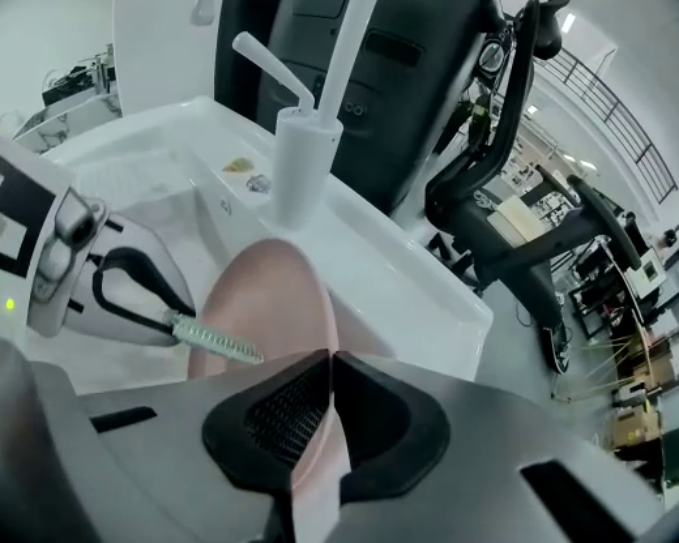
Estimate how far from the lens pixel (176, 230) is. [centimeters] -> The depth is 27.3 cm.
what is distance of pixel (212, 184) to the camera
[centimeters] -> The depth is 23.7 cm.
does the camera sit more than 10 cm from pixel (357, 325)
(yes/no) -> yes
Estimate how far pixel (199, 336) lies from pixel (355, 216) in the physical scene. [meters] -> 0.204 m
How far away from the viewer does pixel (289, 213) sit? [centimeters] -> Maybe 19.3 cm.
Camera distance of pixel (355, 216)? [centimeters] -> Looks like 22.9 cm.
